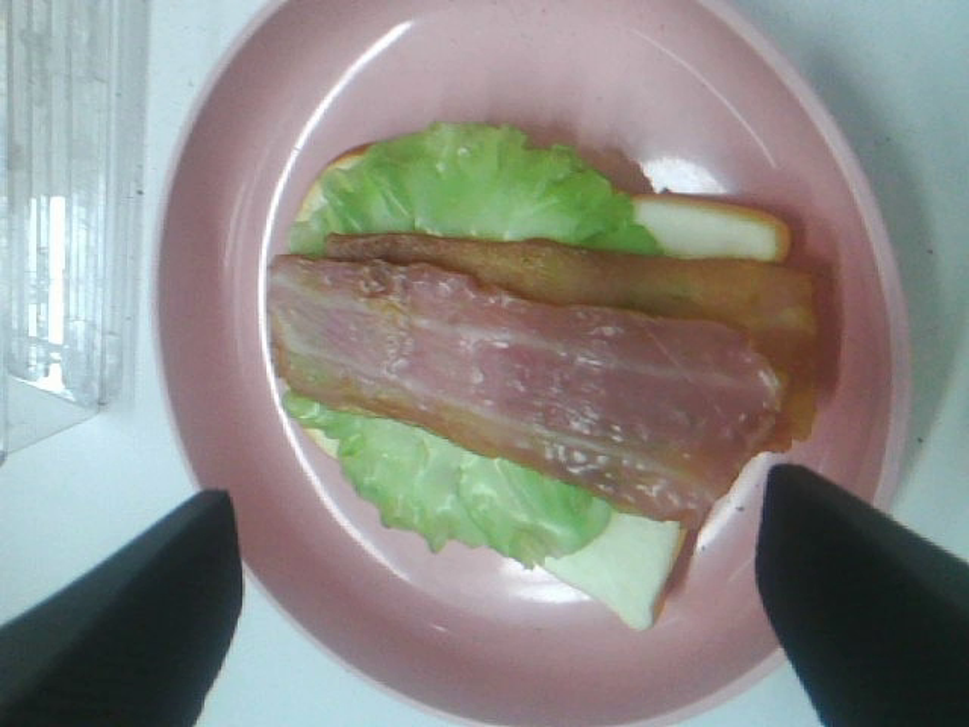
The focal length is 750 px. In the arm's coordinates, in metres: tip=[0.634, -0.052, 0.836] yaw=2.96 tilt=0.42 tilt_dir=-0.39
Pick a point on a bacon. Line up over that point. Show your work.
Bacon: at (644, 409)
Spot straight below the gripper: (588, 399)
Error right in the image ~ 0.012 m
Error up in the image ~ 0.000 m
Image right, in the arm's axes = (cos(yaw), sin(yaw)) = (cos(2.96), sin(2.96)) = (-0.984, 0.181)
Image up, in the arm's axes = (-sin(yaw), cos(yaw)) = (-0.181, -0.984)
Move = error right * image right + error up * image up = 0.012 * (-0.984, 0.181) + 0.000 * (-0.181, -0.984) = (-0.012, 0.002) m
Goal = tip + move = (0.634, -0.052) + (-0.012, 0.002) = (0.622, -0.050) m
Length of the move = sqrt((-0.012)**2 + 0.002**2) = 0.012 m
Lined up already (within 0.02 m)? 0.012 < 0.02, so yes
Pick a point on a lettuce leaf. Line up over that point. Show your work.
Lettuce leaf: at (462, 180)
Spot straight below the gripper: (588, 399)
Error right in the image ~ -0.039 m
Error up in the image ~ 0.049 m
Image right, in the arm's axes = (cos(yaw), sin(yaw)) = (cos(2.96), sin(2.96)) = (-0.984, 0.181)
Image up, in the arm's axes = (-sin(yaw), cos(yaw)) = (-0.181, -0.984)
Move = error right * image right + error up * image up = -0.039 * (-0.984, 0.181) + 0.049 * (-0.181, -0.984) = (0.030, -0.055) m
Goal = tip + move = (0.634, -0.052) + (0.030, -0.055) = (0.664, -0.107) m
Length of the move = sqrt(0.030**2 + (-0.055)**2) = 0.063 m
Lined up already (within 0.02 m)? 0.063 >= 0.02, so no
